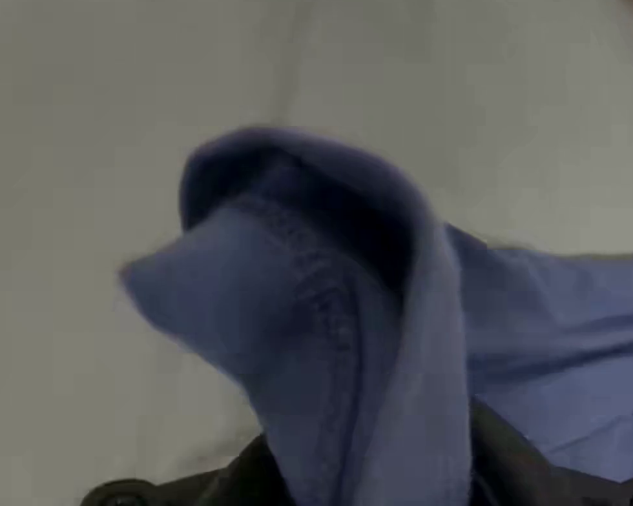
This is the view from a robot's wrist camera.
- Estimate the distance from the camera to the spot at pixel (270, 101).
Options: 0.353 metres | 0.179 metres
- 0.179 metres
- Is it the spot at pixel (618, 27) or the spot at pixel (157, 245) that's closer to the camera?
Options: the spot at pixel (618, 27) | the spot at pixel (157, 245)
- the spot at pixel (157, 245)
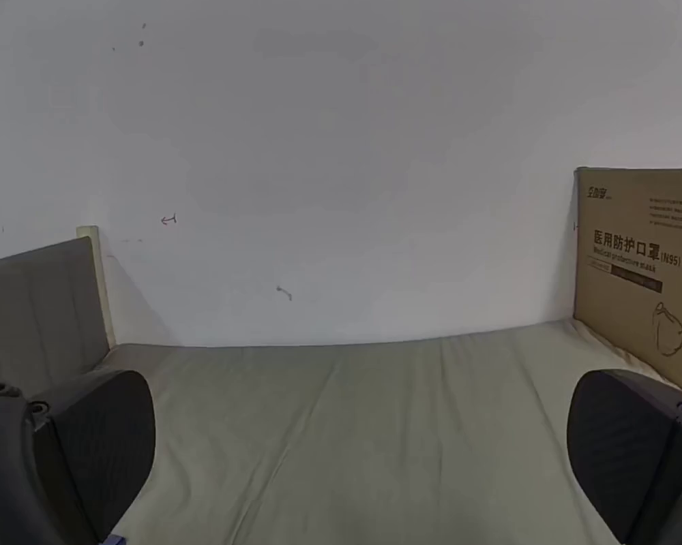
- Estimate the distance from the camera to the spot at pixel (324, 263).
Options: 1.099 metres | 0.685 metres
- 1.099 metres
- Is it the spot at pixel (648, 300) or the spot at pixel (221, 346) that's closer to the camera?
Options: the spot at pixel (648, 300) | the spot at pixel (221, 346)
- the spot at pixel (648, 300)
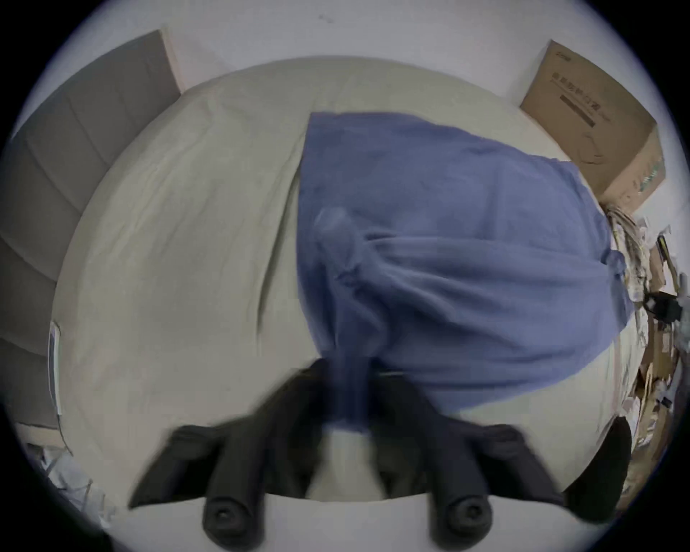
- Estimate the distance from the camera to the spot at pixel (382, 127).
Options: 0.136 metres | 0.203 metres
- 0.203 metres
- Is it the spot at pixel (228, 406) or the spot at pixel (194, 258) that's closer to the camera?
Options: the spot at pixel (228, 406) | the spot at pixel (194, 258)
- the spot at pixel (228, 406)
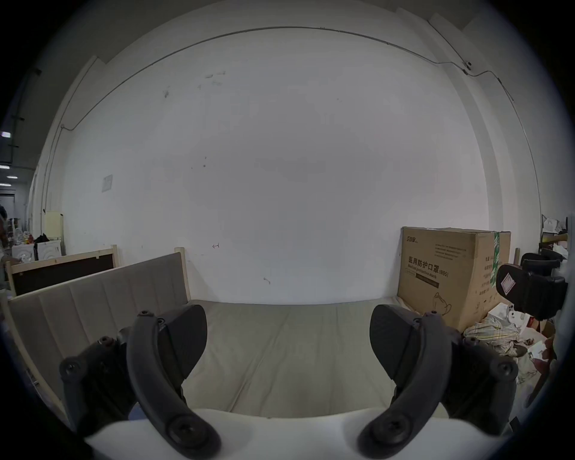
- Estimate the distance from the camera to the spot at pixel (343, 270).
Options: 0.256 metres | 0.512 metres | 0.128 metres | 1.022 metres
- 1.022 metres
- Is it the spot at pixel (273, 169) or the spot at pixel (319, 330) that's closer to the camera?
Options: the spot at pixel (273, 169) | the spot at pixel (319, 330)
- the spot at pixel (319, 330)
